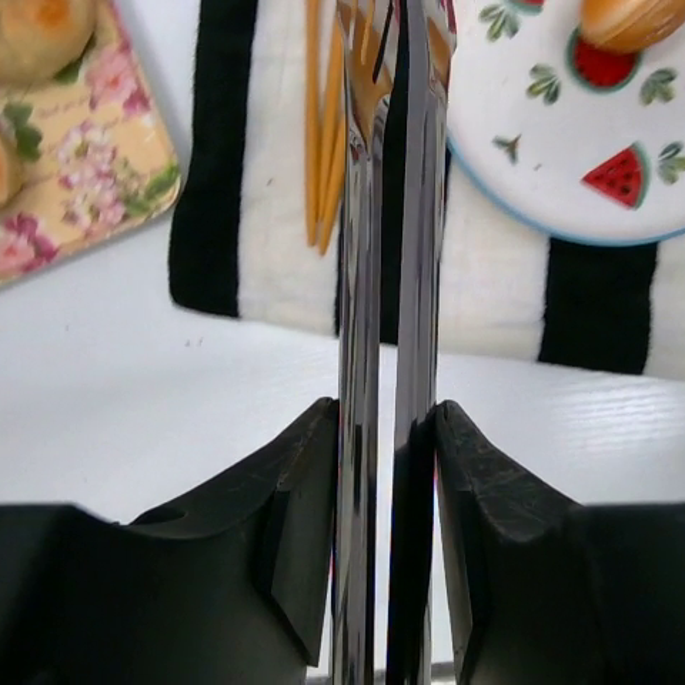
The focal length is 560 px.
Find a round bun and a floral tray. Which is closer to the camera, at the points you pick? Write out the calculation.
Round bun: at (614, 24), depth ≈ 27.1 cm
Floral tray: at (94, 146), depth ≈ 33.7 cm
Depths: 27.1 < 33.7
Closer to the camera: round bun
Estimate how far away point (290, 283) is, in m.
0.336
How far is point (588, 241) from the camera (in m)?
0.309
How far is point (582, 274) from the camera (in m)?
0.317
